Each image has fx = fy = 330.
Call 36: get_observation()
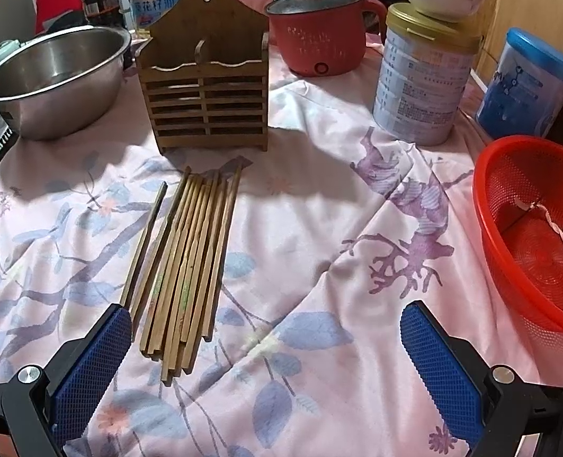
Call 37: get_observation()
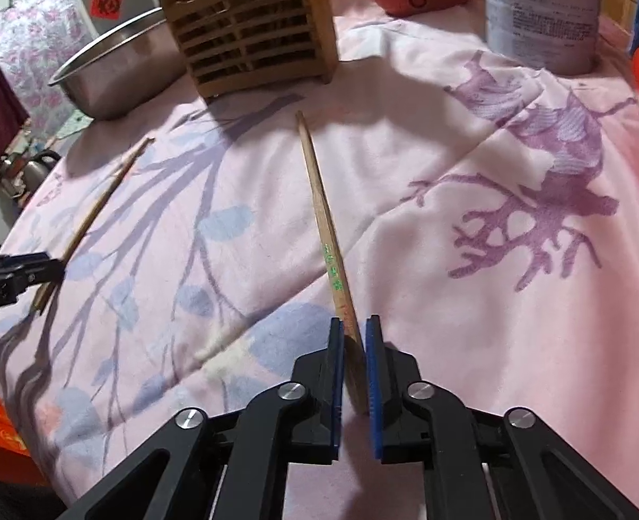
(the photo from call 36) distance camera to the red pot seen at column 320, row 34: 17.1 inches
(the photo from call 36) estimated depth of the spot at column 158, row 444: 7.4 inches
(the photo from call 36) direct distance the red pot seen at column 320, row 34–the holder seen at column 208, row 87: 9.0 inches
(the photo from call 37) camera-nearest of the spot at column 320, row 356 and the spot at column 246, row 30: the spot at column 320, row 356
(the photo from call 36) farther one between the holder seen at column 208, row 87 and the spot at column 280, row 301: the holder seen at column 208, row 87
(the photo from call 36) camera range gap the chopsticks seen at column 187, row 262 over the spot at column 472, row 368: 8.8 inches
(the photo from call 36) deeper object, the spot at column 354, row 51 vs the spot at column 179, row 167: the spot at column 354, row 51
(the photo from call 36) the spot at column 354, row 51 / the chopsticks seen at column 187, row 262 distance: 16.7 inches
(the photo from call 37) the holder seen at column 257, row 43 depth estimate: 9.5 inches
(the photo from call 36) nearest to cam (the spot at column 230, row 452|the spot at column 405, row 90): the spot at column 230, row 452
